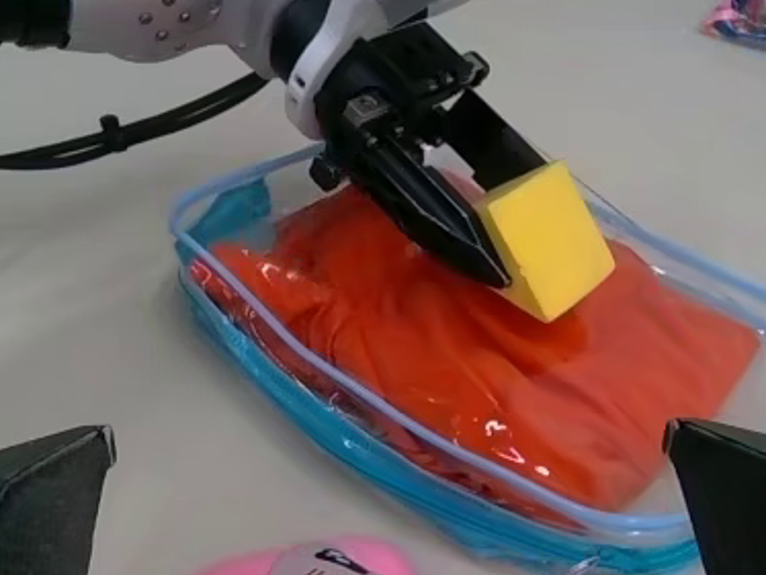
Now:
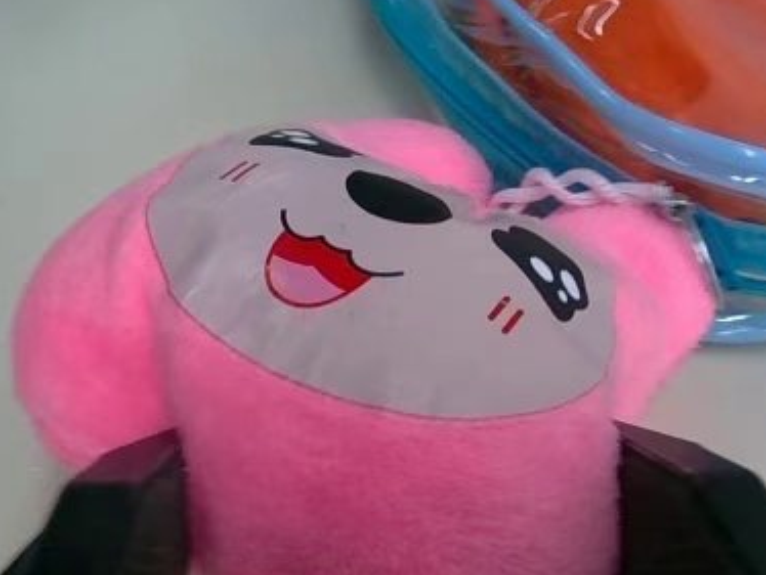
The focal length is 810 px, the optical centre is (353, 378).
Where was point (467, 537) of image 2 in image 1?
out of view
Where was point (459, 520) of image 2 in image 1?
out of view
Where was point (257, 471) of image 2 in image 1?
out of view
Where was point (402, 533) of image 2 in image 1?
out of view
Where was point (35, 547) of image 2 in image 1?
on the gripper
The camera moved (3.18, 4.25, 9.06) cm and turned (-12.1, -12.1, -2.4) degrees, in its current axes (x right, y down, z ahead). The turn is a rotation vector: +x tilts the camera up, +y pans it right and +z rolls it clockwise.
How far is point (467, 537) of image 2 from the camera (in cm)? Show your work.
Match in image 1: out of view, so can't triangulate
Depth ≈ 8.2 cm
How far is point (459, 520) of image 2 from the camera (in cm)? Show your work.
Match in image 1: out of view, so can't triangulate
Depth ≈ 8.2 cm
